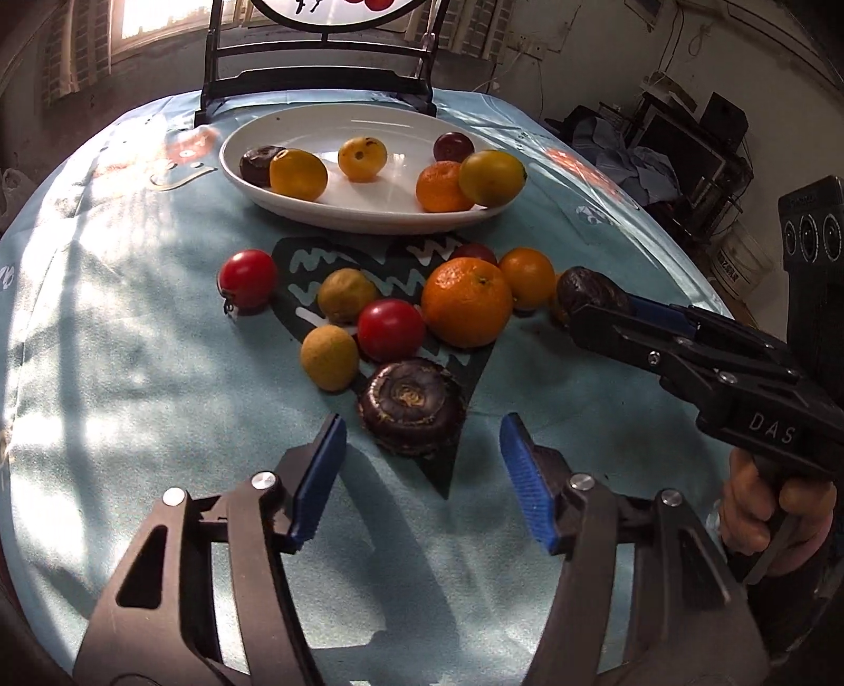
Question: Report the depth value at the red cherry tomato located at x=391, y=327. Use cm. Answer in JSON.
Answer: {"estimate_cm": 13.8}

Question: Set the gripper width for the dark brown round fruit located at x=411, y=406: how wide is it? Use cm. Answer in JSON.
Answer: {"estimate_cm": 4.1}

